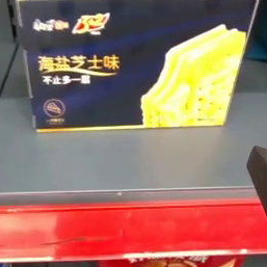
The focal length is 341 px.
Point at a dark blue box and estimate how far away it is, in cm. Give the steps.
Position in the image: (135, 56)
Endpoints: (24, 60), (243, 52)
Span in pixels = √((243 − 24)² + (60 − 52)²) = 219 px
Real span ≈ 16.5 cm
Distance from the camera = focal length × real span / span in pixels = 341 × 16.5 / 219 = 25.7 cm
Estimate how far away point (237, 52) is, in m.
0.255
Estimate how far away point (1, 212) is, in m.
0.231
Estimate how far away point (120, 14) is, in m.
0.236
